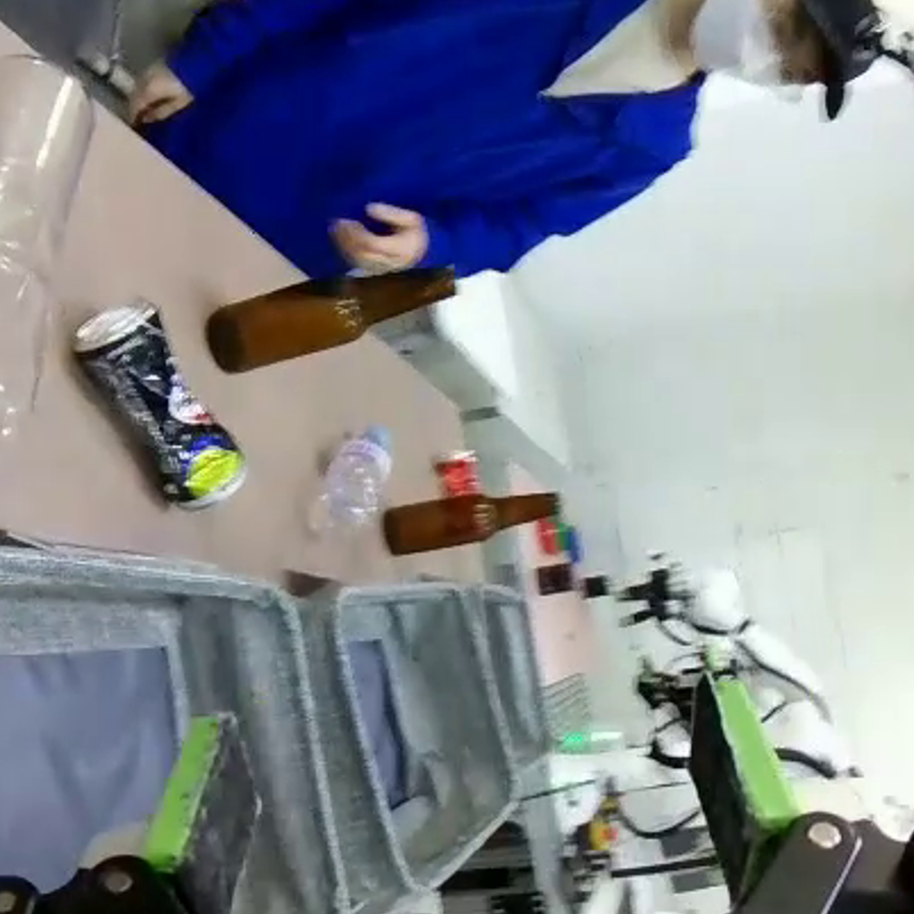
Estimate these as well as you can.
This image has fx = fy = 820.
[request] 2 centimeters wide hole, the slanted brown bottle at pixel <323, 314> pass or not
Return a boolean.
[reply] False
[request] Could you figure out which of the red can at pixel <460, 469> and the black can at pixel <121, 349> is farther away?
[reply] red can
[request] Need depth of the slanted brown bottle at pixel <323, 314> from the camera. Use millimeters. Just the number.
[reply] 572
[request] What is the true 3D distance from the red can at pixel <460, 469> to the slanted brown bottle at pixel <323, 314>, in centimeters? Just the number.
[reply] 56
